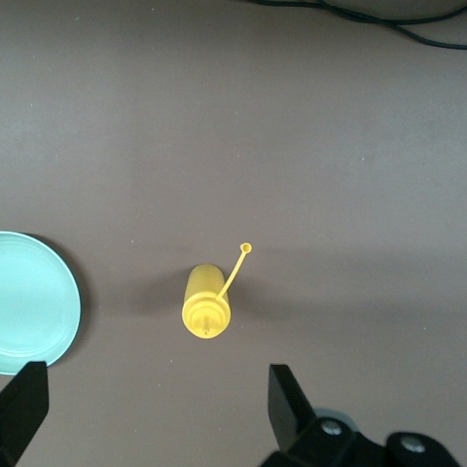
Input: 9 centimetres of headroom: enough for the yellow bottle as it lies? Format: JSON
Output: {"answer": false}
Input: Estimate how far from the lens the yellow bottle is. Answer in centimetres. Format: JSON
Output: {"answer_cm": 36.1}
